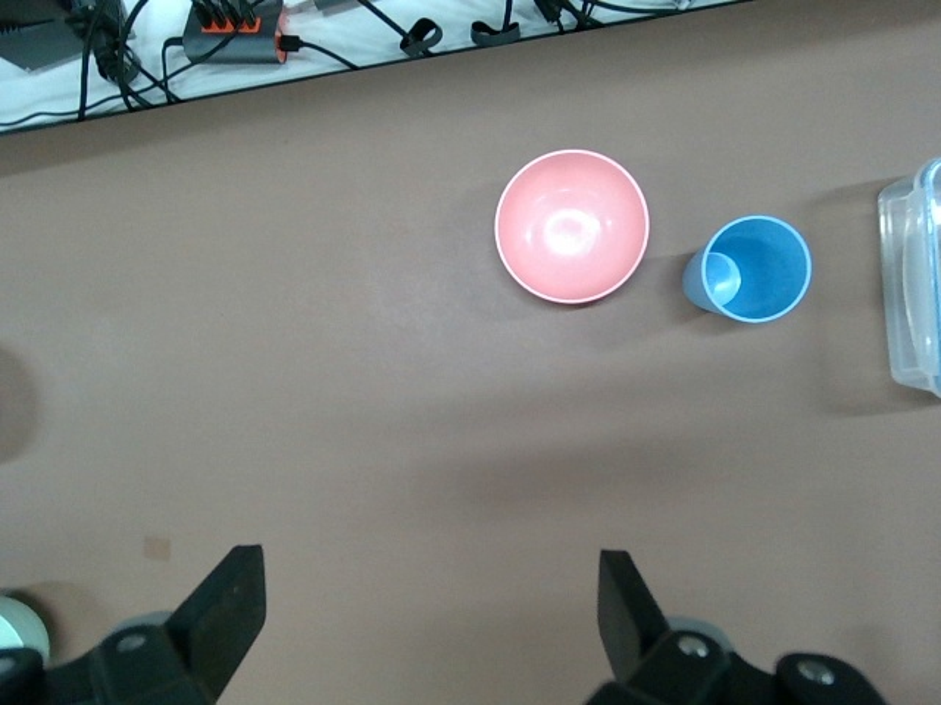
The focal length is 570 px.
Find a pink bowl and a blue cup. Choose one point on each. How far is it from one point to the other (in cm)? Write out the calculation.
Pink bowl: pixel (574, 221), depth ≈ 54.3 cm
Blue cup: pixel (750, 275), depth ≈ 52.4 cm
Offset in the image plane ≈ 17.0 cm
Depth offset = 54.3 - 52.4 = 1.9 cm
Total distance = sqrt(offset in the image plane^2 + depth offset^2) = sqrt(17.0^2 + 1.9^2) = 17.1 cm
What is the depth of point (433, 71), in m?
0.562
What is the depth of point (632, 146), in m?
0.549
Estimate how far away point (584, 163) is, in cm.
50.8
